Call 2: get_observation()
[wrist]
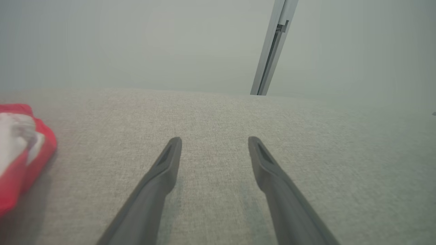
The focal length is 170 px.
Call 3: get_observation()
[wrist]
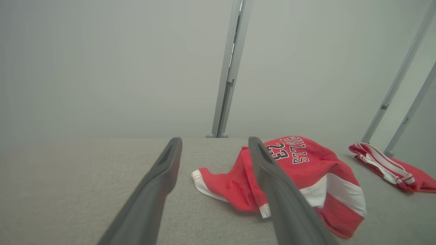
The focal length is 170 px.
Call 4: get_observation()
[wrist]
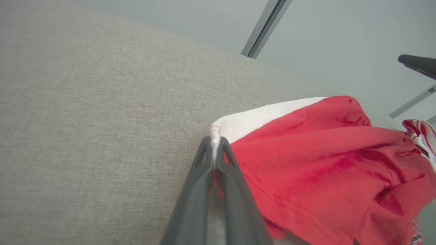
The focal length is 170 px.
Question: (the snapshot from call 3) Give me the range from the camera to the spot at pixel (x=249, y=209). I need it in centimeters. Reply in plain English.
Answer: Maybe 23.6 cm.

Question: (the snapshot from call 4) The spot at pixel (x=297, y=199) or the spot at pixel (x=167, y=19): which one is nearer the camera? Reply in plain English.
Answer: The spot at pixel (x=297, y=199), it seems.

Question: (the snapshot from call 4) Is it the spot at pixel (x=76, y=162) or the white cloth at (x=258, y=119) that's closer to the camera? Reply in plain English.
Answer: I'd say the spot at pixel (x=76, y=162).

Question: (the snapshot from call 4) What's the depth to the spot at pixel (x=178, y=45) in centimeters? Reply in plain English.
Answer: About 25.2 cm from the camera.

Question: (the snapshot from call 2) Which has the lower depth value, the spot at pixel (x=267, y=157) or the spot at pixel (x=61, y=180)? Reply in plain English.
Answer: Pretty sure it's the spot at pixel (x=267, y=157).

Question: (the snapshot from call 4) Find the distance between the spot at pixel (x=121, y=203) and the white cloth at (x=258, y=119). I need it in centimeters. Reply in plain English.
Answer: It comes to 13.2 cm.

